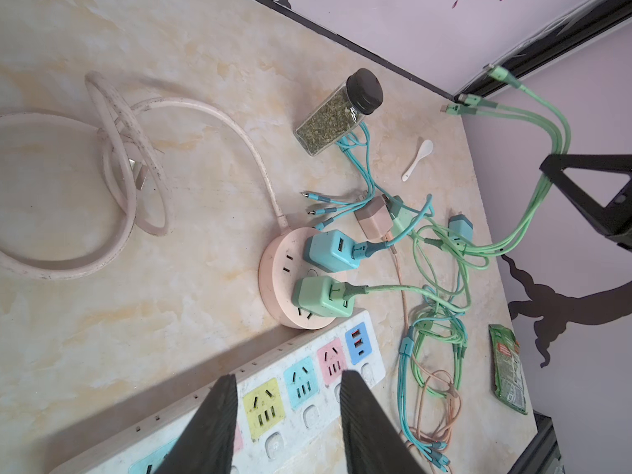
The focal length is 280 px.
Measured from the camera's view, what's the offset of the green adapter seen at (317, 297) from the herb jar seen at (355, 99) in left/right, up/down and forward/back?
Left 0.044m, down 0.181m, back 0.044m

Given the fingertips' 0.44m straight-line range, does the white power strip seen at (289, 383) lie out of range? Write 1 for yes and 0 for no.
0

